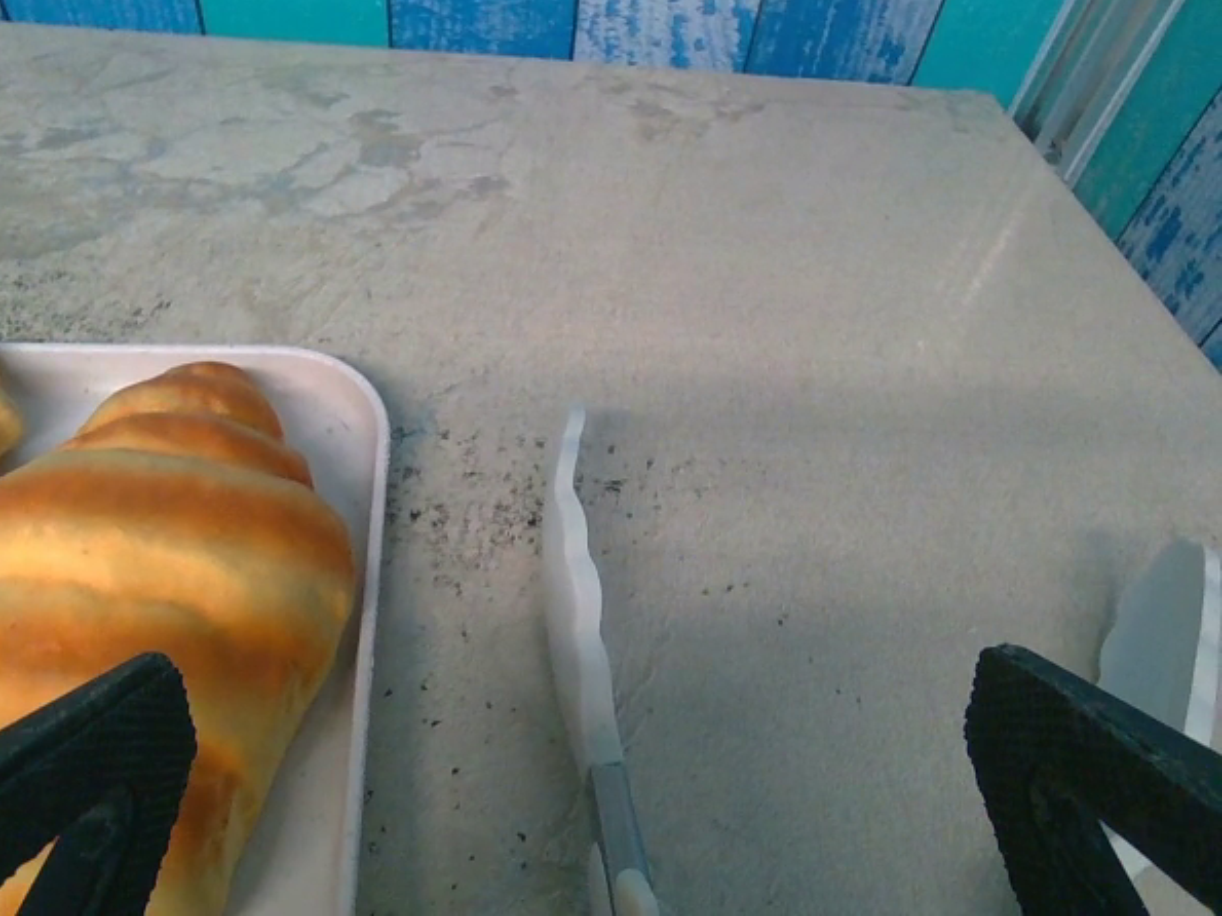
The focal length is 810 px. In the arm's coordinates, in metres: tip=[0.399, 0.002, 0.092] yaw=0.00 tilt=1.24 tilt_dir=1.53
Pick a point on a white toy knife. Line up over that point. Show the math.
White toy knife: at (617, 865)
Going straight down, the gripper lands at: (533, 880)
Offset right in the picture ≈ 0.013 m
Offset up in the picture ≈ -0.003 m
Picture right, in the arm's axes = (cos(yaw), sin(yaw)) = (cos(0.00), sin(0.00)) = (1.000, 0.000)
Picture up, in the arm's axes = (-sin(yaw), cos(yaw)) = (0.000, 1.000)
Move = offset right × picture right + offset up × picture up = 0.013 × (1.000, 0.000) + (-0.003) × (0.000, 1.000) = (0.013, -0.003) m
Target = tip + move = (0.399, 0.002) + (0.013, -0.003) = (0.412, -0.001) m
Distance to move = √(0.013² + (-0.003)²) = 0.013 m
Lined up to begin with (within 0.02 m)? 0.013 < 0.02, so yes
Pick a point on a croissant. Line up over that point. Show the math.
Croissant: at (175, 535)
Going straight down, the gripper lands at: (533, 880)
Offset right in the picture ≈ -0.070 m
Offset up in the picture ≈ 0.043 m
Picture right, in the arm's axes = (cos(yaw), sin(yaw)) = (cos(0.00), sin(0.00)) = (1.000, 0.000)
Picture up, in the arm's axes = (-sin(yaw), cos(yaw)) = (0.000, 1.000)
Move = offset right × picture right + offset up × picture up = -0.070 × (1.000, 0.000) + 0.043 × (0.000, 1.000) = (-0.070, 0.043) m
Target = tip + move = (0.399, 0.002) + (-0.070, 0.043) = (0.329, 0.045) m
Distance to move = √((-0.070)² + 0.043²) = 0.082 m
Lined up to begin with (within 0.02 m)? 0.082 ≥ 0.02, so no
